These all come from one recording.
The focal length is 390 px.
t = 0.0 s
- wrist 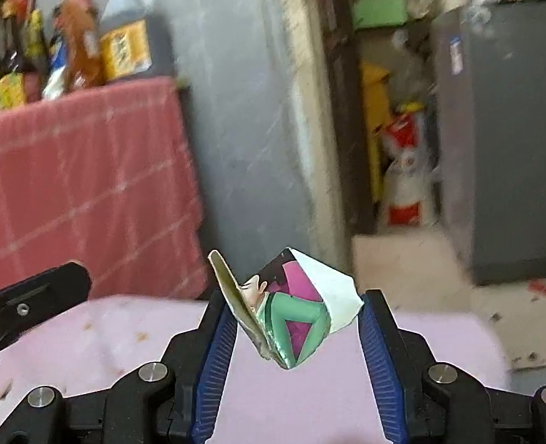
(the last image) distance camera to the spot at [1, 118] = 33 cm
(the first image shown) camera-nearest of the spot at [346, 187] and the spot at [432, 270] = the spot at [346, 187]
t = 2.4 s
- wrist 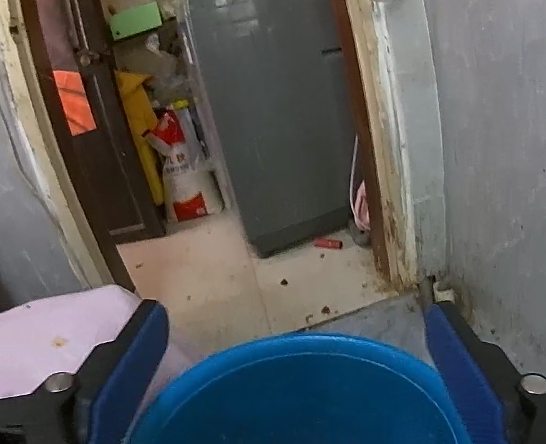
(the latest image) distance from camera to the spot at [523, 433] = 6 cm
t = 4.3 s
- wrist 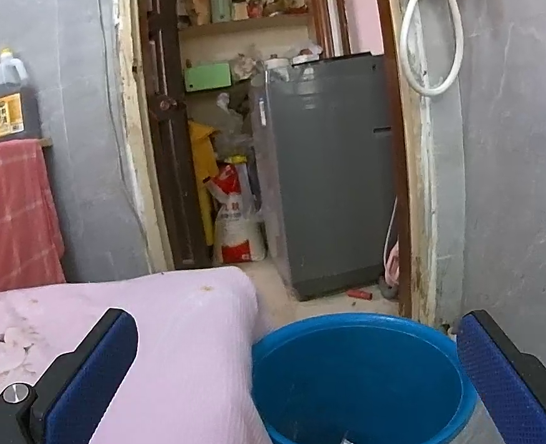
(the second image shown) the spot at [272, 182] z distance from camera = 117 cm
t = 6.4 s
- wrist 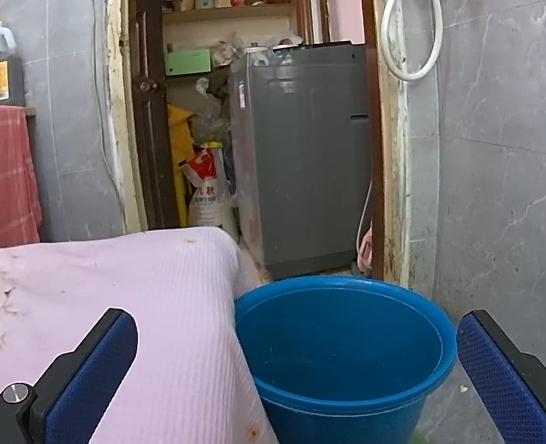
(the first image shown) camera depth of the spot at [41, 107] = 39 cm
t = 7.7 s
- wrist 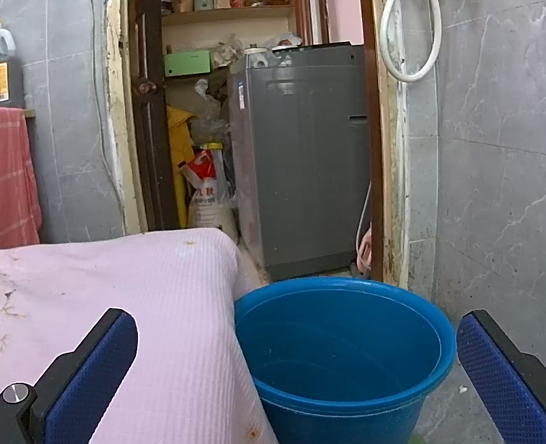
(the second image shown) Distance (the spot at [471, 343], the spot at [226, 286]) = 114 cm
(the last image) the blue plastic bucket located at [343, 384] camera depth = 56 cm
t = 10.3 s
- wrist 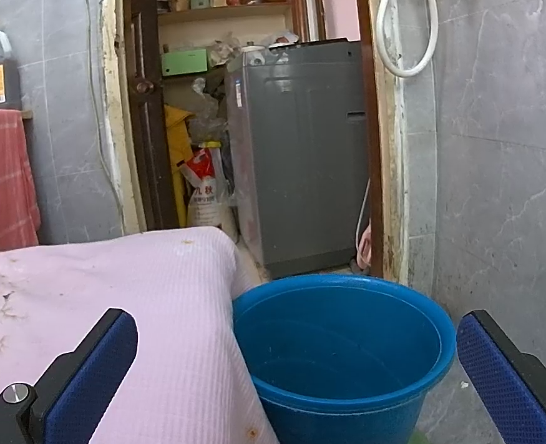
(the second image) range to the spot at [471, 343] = 8 cm
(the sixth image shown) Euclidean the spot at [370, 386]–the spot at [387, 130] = 69 cm
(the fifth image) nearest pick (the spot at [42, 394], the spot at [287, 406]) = the spot at [42, 394]
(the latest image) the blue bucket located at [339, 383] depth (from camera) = 57 cm
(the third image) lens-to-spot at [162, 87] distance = 158 cm
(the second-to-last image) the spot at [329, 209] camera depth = 140 cm
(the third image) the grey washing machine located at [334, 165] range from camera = 130 cm
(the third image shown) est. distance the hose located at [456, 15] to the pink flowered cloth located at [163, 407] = 91 cm
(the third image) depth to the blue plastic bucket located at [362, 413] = 54 cm
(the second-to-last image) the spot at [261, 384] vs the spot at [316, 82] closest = the spot at [261, 384]
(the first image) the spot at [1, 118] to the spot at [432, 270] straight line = 129 cm
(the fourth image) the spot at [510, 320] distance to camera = 74 cm
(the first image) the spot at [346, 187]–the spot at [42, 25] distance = 84 cm
